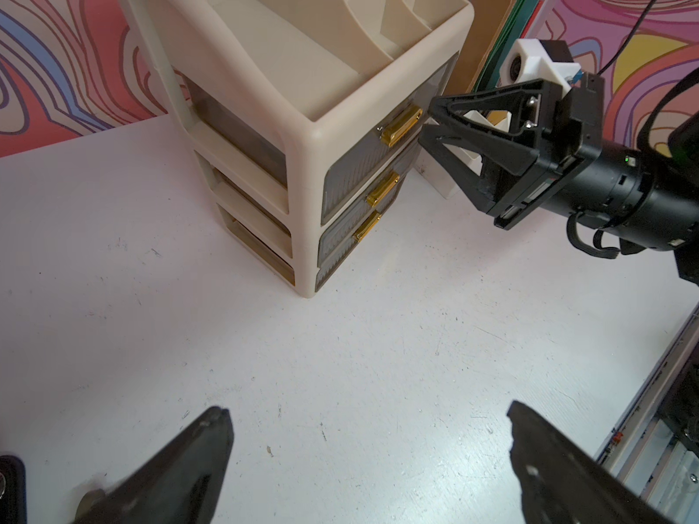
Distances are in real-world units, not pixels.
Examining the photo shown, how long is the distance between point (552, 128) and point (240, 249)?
1.161ft

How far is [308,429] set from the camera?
0.33 m

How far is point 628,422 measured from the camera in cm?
37.2

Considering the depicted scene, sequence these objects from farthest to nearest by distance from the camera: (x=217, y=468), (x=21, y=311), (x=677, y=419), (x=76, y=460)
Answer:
(x=677, y=419) → (x=21, y=311) → (x=76, y=460) → (x=217, y=468)

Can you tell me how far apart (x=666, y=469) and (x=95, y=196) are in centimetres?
79.9

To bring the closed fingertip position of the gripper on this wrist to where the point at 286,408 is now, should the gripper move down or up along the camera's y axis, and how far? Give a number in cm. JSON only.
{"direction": "down", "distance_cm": 10.2}

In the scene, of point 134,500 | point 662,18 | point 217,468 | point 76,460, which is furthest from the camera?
point 662,18

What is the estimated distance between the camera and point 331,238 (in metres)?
0.29

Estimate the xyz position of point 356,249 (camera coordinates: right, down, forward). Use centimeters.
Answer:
(1.1, -1.6, 42.0)

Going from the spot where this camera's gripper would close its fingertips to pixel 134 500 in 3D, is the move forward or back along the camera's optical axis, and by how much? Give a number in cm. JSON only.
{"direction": "back", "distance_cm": 3.1}

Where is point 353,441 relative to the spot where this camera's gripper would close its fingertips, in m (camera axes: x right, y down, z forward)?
(0.000, 0.136, 0.230)

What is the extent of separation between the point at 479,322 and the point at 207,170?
37.5 cm

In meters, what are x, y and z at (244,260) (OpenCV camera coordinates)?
(-0.135, -0.002, 0.390)

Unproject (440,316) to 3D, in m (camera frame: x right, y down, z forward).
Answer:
(0.126, 0.070, 0.397)

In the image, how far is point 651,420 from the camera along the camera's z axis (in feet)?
1.23

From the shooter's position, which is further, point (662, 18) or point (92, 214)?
point (662, 18)

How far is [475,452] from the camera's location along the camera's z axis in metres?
0.34

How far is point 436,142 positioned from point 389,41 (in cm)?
8.7

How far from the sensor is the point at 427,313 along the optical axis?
0.40 metres

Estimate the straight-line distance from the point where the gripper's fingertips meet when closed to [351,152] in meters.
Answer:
0.16

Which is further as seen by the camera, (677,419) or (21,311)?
(677,419)

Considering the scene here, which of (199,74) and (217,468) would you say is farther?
(199,74)

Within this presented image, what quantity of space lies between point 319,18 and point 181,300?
31.1cm

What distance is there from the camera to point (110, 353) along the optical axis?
330 millimetres

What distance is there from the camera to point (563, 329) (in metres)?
0.41

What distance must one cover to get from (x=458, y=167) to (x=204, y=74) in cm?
18.8

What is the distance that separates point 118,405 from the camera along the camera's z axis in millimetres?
313
